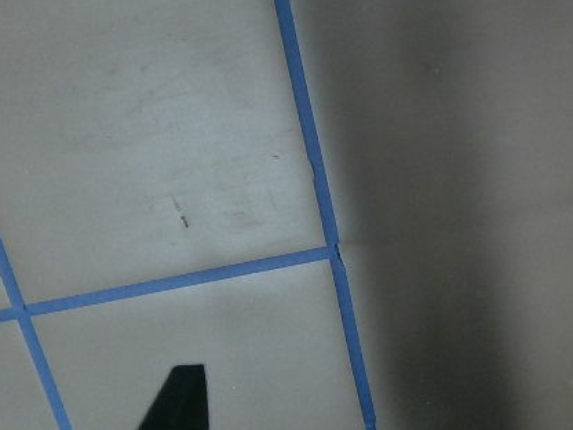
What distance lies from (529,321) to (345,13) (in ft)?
0.889

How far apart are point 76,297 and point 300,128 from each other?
0.213m

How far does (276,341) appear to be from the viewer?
1.658 ft

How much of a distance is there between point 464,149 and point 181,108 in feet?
0.655

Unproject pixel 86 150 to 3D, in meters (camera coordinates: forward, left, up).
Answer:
(0.461, 0.139, 0.045)

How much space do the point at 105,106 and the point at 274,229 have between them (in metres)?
0.145

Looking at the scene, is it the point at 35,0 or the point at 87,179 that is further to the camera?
the point at 87,179

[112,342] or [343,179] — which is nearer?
[343,179]

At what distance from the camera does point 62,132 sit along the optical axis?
45.8cm

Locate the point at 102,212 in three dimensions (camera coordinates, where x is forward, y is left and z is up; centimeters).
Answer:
(47.7, 13.1, 0.2)

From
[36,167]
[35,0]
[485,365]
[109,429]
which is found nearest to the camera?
[35,0]

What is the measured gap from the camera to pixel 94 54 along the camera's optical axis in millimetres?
437

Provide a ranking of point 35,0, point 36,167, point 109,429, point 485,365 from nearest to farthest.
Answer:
point 35,0 → point 36,167 → point 485,365 → point 109,429

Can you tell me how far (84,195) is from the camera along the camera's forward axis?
1.551ft

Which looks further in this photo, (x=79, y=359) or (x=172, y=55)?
(x=79, y=359)

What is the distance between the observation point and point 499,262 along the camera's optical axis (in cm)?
47.2

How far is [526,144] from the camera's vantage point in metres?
0.440

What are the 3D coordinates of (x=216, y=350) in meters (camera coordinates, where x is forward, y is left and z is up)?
(0.511, 0.053, -0.104)

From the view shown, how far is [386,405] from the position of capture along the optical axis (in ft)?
1.707

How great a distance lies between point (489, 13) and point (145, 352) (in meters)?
0.356

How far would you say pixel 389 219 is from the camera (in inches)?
18.33

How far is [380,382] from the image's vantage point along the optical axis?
51.3 centimetres

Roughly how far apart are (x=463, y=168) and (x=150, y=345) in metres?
0.272
